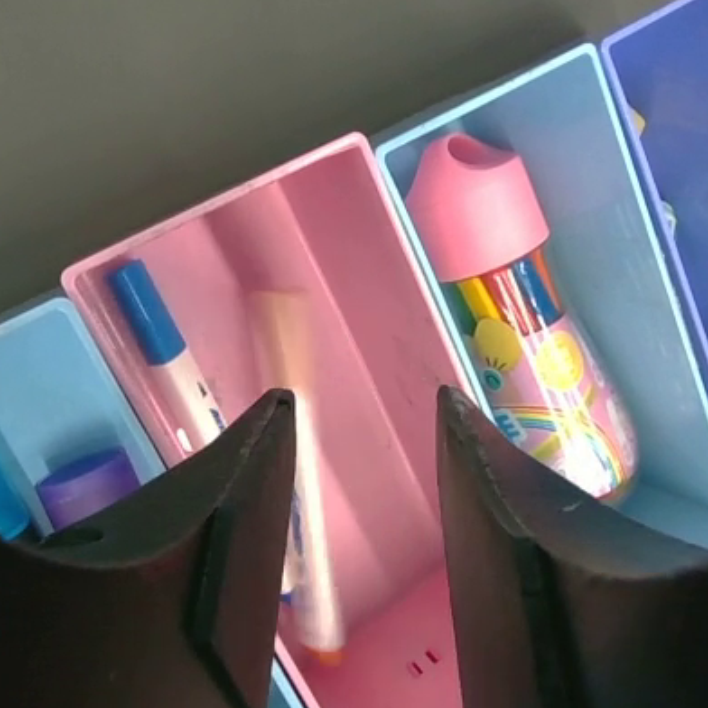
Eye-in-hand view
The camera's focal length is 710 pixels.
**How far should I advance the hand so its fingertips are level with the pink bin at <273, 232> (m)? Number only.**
0.08

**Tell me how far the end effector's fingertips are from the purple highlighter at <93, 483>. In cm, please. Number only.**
9

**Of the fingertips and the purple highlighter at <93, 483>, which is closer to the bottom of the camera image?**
the purple highlighter at <93, 483>

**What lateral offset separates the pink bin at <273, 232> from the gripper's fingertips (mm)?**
29 left

